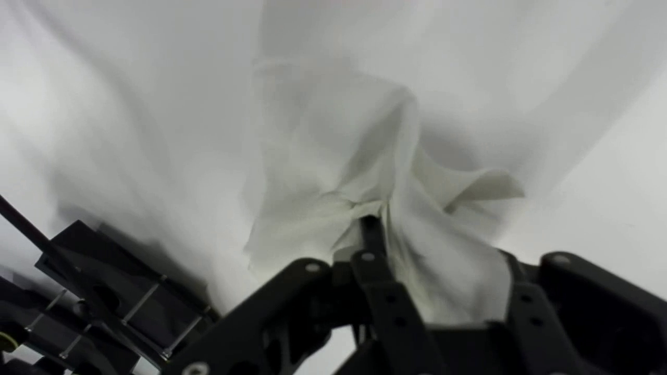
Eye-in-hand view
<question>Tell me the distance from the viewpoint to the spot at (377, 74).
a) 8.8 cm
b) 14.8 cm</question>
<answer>b</answer>
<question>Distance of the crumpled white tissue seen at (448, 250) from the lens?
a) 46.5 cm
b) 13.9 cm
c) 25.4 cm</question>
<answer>b</answer>
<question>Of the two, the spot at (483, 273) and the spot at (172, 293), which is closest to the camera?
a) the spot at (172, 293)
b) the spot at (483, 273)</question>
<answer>b</answer>
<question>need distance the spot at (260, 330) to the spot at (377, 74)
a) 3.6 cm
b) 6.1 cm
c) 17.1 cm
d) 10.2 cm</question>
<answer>d</answer>
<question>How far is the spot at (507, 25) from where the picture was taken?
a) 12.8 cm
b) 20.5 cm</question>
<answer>a</answer>
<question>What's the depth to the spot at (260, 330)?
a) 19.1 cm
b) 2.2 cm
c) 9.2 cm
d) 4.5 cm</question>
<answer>c</answer>
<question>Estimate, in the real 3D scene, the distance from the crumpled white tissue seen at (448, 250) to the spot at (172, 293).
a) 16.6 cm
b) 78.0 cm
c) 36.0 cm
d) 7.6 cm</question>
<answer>a</answer>
